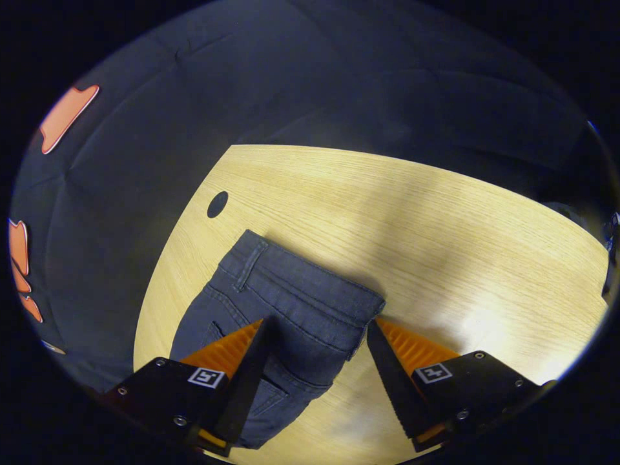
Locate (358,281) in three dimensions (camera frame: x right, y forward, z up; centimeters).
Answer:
(4.0, 16.1, -4.6)

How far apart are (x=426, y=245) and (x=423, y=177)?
7.8 centimetres

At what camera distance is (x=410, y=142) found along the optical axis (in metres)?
0.508

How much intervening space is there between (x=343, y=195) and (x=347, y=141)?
0.398 metres

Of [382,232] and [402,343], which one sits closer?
[402,343]

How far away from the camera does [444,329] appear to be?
0.109m

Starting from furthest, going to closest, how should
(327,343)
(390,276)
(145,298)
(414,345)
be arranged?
(145,298) → (390,276) → (327,343) → (414,345)

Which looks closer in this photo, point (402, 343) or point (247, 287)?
point (402, 343)

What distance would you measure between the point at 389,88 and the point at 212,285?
574 millimetres

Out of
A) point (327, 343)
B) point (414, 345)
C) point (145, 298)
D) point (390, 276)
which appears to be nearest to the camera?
point (414, 345)

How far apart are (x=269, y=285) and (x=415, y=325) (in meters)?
0.122

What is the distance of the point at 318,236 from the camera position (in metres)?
0.202

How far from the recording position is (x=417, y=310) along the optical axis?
12.7cm

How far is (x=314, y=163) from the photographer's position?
0.254m

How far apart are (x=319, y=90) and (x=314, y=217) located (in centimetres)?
39.8

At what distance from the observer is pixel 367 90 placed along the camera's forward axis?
369 millimetres

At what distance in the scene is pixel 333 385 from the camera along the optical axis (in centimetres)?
12.9

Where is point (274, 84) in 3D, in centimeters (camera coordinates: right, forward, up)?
(-8.1, 35.4, 38.5)

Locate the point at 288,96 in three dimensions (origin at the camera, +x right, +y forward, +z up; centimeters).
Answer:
(-5.2, 38.6, 36.4)

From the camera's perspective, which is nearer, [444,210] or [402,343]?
[402,343]

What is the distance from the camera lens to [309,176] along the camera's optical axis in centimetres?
24.8

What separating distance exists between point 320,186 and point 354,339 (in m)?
0.181

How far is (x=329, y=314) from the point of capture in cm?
13.6
